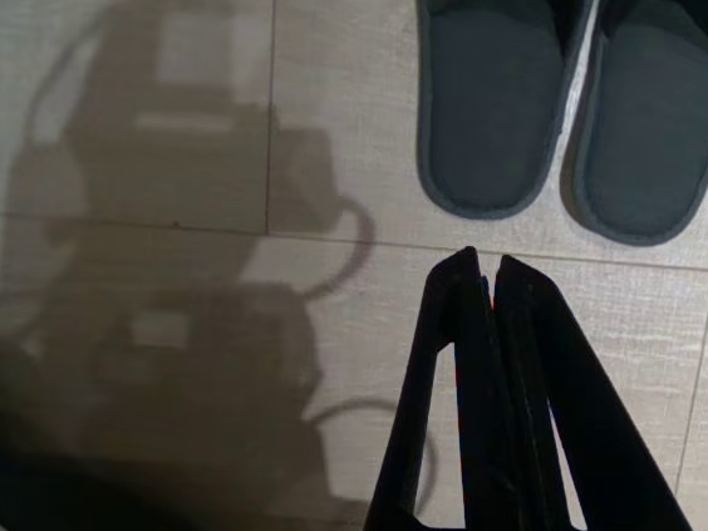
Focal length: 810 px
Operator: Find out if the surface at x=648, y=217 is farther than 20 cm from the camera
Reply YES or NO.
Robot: YES
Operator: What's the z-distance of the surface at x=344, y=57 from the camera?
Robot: About 48.4 cm from the camera.
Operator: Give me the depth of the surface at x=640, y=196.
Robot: Around 46.6 cm.
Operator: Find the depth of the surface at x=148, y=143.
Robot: Close to 50.6 cm.
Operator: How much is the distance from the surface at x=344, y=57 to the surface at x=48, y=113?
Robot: It's about 18.1 cm.
